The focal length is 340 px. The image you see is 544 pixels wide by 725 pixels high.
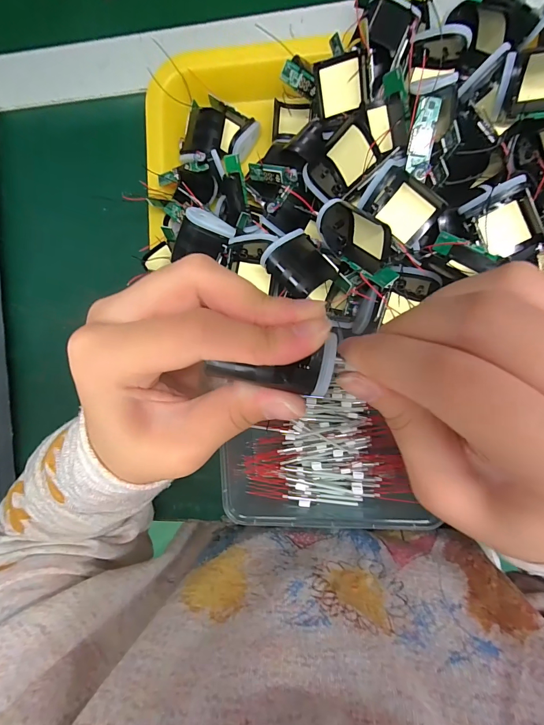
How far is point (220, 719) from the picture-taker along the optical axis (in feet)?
0.525

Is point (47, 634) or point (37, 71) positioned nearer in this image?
point (47, 634)

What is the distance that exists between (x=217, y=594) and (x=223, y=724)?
0.074 meters

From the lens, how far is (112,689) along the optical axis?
0.174m

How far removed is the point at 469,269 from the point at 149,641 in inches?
11.42

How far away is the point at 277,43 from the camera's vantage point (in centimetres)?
25.6

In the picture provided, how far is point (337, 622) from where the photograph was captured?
7.66 inches

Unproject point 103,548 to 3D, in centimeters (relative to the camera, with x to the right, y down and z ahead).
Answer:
(-12.5, 13.7, 25.1)

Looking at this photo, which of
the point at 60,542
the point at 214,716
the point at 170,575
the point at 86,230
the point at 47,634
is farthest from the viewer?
the point at 86,230

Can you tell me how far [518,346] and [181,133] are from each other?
31.3cm

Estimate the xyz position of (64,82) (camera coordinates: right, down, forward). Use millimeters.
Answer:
(-191, -257, 312)

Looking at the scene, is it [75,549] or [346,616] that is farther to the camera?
[75,549]

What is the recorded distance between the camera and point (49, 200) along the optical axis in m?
0.336

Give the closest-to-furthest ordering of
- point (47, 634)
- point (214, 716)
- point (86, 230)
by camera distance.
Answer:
1. point (214, 716)
2. point (47, 634)
3. point (86, 230)

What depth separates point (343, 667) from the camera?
179mm

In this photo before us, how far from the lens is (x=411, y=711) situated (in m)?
0.152

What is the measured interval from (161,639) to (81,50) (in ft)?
1.515

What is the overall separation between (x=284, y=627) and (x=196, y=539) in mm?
159

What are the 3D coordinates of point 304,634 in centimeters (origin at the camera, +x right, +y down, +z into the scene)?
(1.9, 15.9, 19.8)

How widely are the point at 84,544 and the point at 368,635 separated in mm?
195

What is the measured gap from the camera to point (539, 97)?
0.202 m

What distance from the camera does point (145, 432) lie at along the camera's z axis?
4.76 inches

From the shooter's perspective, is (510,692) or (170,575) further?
(170,575)
